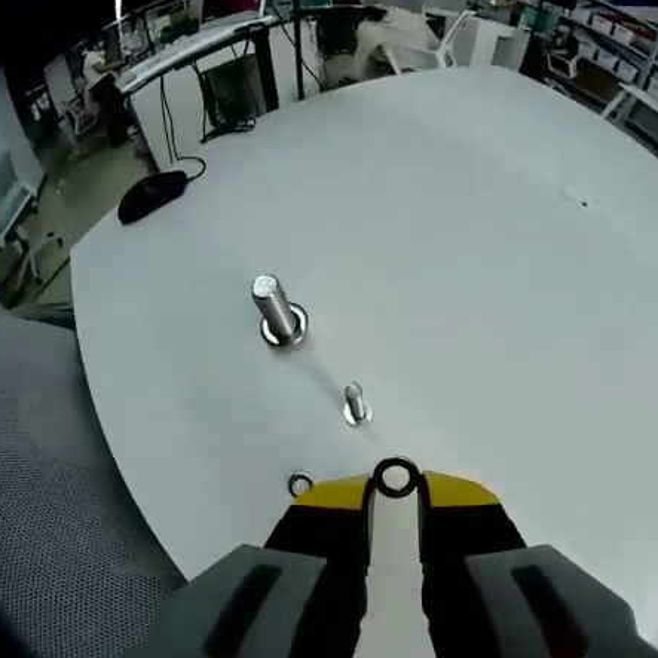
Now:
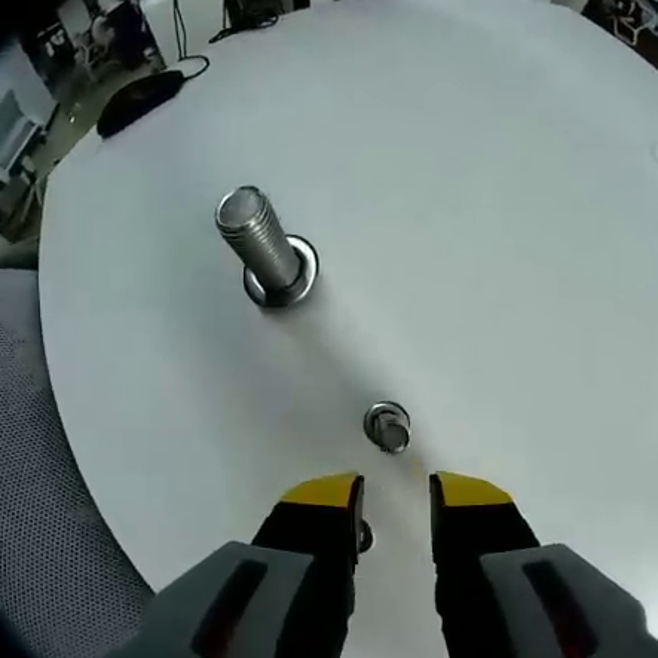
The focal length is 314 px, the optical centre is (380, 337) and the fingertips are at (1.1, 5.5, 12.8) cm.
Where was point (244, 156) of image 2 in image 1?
[246, 243]
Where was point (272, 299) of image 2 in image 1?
[281, 341]
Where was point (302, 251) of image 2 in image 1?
[296, 313]
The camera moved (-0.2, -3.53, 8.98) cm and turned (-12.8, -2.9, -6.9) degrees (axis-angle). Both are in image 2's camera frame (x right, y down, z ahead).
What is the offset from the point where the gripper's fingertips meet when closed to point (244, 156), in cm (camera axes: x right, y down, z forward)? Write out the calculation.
Same point in image 1: (246, 243)
Lens distortion: too large to triangulate
Estimated depth ≈ 17.7 cm
Right of the camera ≈ -9.5 cm
Down from the camera ≈ -12.6 cm
Offset = (right, down, depth) - fingertips = (-9.5, -12.6, 17.7) - (1.1, 5.5, 12.8) = (-10.6, -18.1, 4.9) cm
Between the fingers? no
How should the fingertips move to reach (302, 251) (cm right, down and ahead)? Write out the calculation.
Same point in image 1: (296, 313)
Lens distortion: too large to triangulate
Estimated depth ≈ 15.0 cm
Right of the camera ≈ -3.9 cm
Down from the camera ≈ -4.3 cm
Offset = (right, down, depth) - fingertips = (-3.9, -4.3, 15.0) - (1.1, 5.5, 12.8) = (-5.0, -9.8, 2.2) cm
Between the fingers? no
